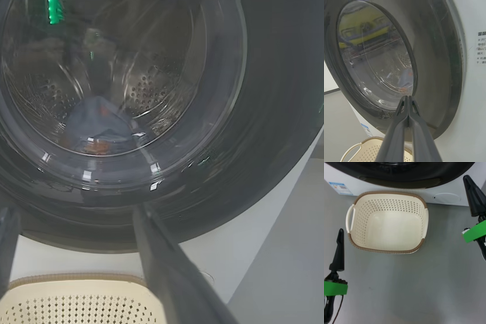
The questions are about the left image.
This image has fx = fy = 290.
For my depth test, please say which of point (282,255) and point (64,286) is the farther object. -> point (282,255)
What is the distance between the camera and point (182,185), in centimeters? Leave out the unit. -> 39.4
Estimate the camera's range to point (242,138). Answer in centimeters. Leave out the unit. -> 36.7
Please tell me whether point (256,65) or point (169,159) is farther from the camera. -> point (169,159)
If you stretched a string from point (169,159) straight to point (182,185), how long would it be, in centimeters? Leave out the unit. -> 4.0
